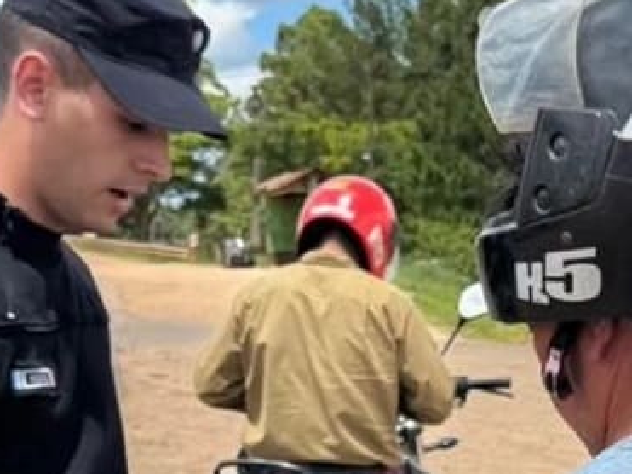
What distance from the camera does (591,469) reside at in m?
1.35

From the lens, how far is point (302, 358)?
4771mm

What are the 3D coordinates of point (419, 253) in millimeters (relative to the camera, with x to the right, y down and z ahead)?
(3708, 581, 49733)

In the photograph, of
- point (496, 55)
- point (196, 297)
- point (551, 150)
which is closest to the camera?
point (551, 150)

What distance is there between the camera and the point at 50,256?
233 cm

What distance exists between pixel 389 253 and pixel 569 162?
3.63m

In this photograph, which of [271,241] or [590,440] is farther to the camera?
[271,241]

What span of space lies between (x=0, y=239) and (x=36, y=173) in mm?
118

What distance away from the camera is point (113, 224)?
91.4 inches

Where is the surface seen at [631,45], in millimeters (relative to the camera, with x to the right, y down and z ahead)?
(382, -232, 1688)

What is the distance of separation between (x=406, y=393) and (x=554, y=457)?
6.83 metres

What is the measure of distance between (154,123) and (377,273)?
9.61 feet

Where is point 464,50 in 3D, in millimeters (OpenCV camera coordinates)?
(7900, -9856, 74640)

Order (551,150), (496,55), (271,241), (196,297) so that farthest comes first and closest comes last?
(196,297)
(271,241)
(496,55)
(551,150)

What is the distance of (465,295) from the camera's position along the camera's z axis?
264 centimetres

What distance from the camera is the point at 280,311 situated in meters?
4.89

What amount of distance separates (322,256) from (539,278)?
347cm

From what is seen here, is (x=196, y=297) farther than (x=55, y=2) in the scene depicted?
Yes

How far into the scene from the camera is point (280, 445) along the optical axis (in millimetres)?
4791

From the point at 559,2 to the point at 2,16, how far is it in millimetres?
942

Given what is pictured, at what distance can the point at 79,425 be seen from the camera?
2.26 metres

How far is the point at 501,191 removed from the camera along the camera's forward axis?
69.8 inches

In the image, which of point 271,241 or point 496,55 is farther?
point 271,241
